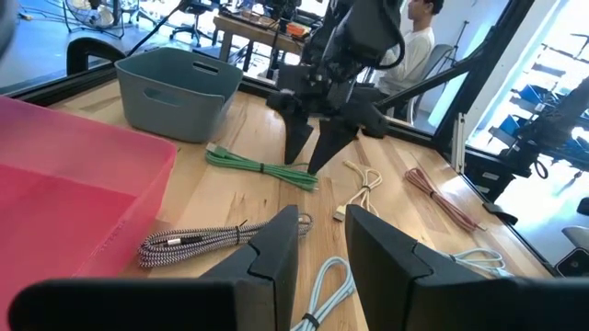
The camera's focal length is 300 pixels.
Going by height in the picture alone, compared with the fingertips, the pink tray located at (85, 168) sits higher.
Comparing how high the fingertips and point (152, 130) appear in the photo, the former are lower.
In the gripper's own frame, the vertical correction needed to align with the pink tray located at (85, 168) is 3.8 cm down.
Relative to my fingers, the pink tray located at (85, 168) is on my left.
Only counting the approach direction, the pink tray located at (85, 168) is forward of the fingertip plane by 15.8 cm.
